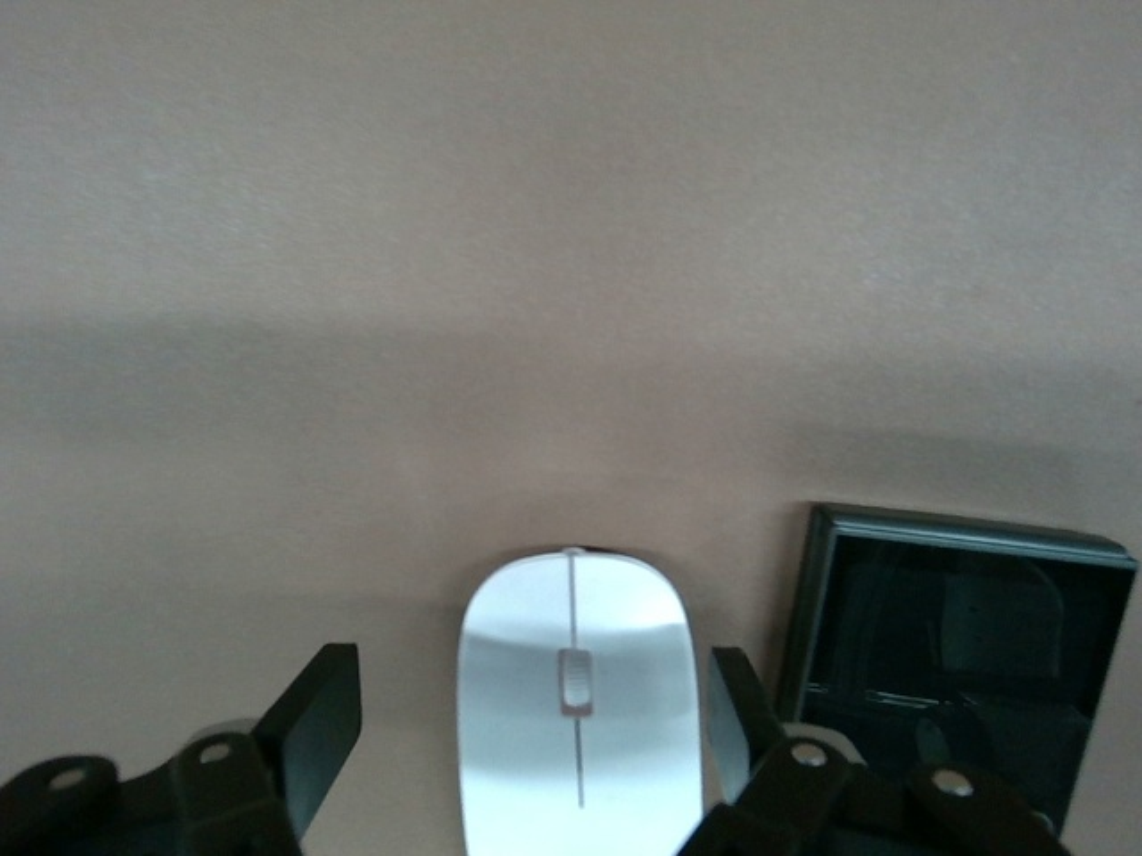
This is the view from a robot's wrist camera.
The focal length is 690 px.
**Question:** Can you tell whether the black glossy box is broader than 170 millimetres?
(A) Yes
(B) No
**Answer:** B

